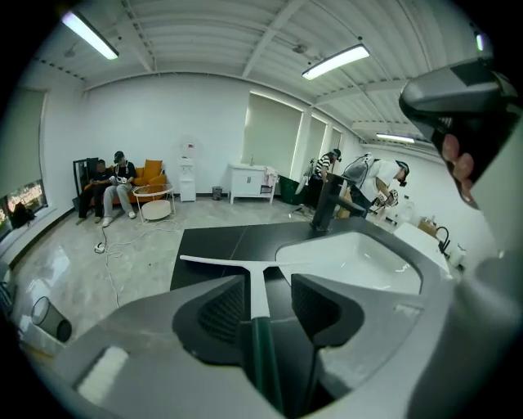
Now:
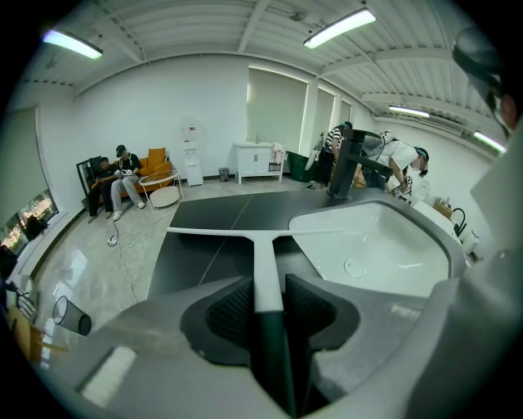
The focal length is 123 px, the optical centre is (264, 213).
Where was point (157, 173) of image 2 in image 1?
[151, 185]
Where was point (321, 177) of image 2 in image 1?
[310, 201]
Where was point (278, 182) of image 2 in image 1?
[269, 204]
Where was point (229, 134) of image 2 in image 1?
[225, 155]
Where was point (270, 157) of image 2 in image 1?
[262, 180]
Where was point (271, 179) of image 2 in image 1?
[262, 201]
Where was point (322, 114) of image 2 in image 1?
[314, 141]
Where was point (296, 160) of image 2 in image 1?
[287, 184]
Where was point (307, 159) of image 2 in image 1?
[298, 183]
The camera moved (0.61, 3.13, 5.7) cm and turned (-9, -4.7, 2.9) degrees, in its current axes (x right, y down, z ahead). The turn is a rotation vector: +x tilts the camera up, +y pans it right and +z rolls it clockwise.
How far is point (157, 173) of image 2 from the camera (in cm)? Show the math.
In image 1: (151, 185)
Lens distortion: too large to triangulate
Depth by eye: about 160.3 cm
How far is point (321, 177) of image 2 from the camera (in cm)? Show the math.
In image 1: (310, 201)
Lens distortion: small
With the camera's turn undone = (310, 201) rotated by (9, 4.7, -2.9) degrees = (322, 177)
Shift in x = 322 - 321 = 1 px, too small to triangulate
Depth by eye: about 208.6 cm
